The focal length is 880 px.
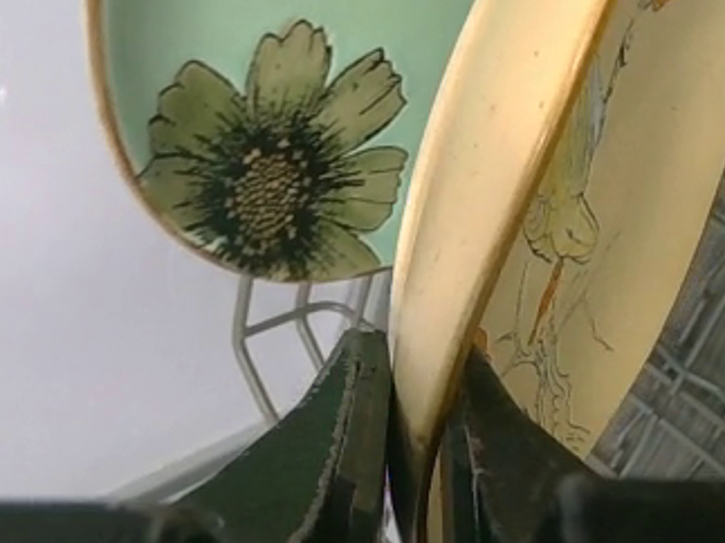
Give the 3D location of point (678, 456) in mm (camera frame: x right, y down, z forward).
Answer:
(124, 73, 339)

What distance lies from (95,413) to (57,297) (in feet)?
0.26

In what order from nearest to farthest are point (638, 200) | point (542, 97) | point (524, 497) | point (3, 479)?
1. point (524, 497)
2. point (542, 97)
3. point (638, 200)
4. point (3, 479)

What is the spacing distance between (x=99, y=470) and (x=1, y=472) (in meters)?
0.05

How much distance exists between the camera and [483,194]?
0.379ft

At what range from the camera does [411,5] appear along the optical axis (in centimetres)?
24.4

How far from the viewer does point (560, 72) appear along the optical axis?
10.7 cm

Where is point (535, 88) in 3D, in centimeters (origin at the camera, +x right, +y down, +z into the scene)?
(2.2, -2.3, 11.0)

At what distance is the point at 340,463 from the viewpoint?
0.298 feet

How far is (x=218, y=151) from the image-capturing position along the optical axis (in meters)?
0.24

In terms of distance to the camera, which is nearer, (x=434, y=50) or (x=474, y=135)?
(x=474, y=135)

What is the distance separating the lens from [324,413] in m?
0.10

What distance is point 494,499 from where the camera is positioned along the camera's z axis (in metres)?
0.08

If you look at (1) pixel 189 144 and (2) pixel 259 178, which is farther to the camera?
(2) pixel 259 178

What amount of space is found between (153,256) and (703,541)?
373 mm

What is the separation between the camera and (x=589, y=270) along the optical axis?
0.20 metres

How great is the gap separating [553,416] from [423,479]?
0.312ft

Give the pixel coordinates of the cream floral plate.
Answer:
(654, 61)
